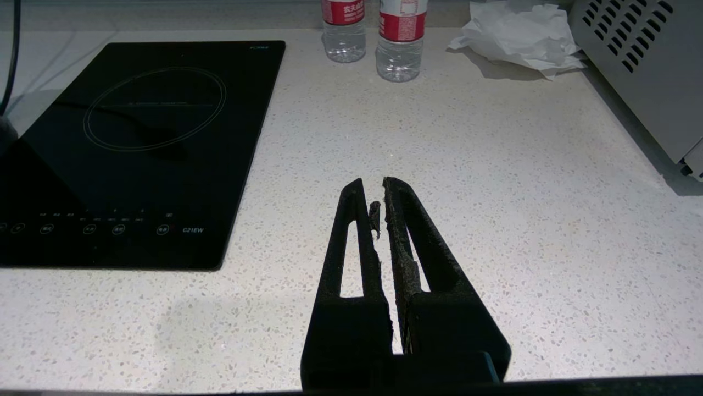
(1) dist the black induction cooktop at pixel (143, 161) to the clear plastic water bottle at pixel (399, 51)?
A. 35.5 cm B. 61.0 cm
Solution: A
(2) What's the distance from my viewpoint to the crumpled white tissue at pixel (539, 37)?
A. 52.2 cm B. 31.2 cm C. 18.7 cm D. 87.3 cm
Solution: A
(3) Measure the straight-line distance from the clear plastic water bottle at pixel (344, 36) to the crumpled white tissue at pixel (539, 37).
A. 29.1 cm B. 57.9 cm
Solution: A
